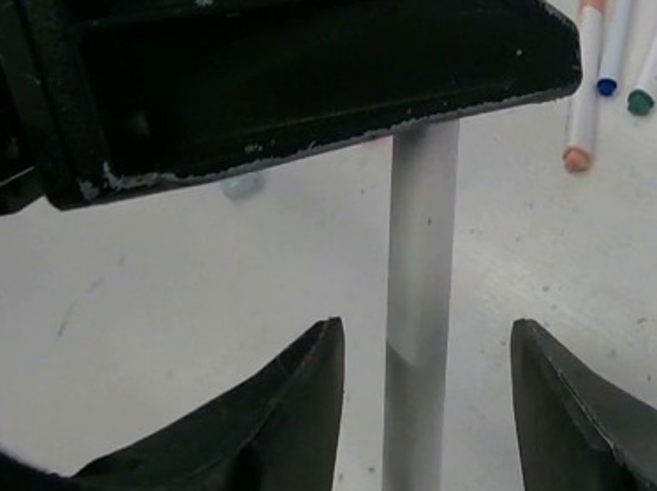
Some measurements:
Tell me which of point <2, 259> and point <458, 13> is more distant from the lens. point <2, 259>
Tell me which of point <256, 410> and point <499, 368> is more distant from the lens. point <499, 368>
What's the depth to point <437, 46>? Roughly is fine. Spell it out. one hundred nine millimetres
Work out how far point <226, 80> is from the camera's viewpoint. Roughly is fine. Spell it out. one hundred seven millimetres
Work out how far point <226, 80> is from point <2, 259>. Roughly is fine. Spell it out. four hundred fifty-one millimetres
